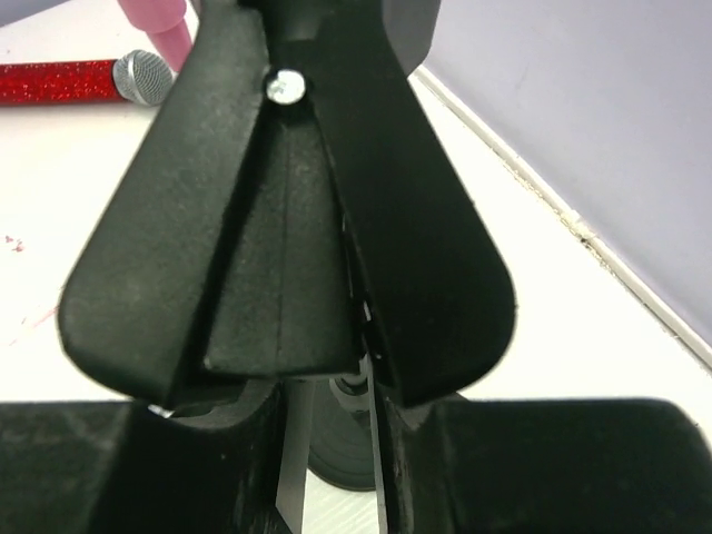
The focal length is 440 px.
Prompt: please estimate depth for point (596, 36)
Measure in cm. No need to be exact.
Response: around 29 centimetres

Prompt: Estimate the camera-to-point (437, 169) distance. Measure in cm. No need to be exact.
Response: around 6 centimetres

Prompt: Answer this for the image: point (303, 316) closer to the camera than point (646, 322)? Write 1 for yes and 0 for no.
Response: 1

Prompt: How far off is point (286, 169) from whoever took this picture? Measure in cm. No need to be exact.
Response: around 7 centimetres

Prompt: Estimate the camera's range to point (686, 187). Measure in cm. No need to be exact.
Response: around 30 centimetres

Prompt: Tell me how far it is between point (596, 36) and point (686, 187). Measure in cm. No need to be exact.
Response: around 12 centimetres

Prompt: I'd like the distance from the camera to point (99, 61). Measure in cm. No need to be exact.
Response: around 43 centimetres

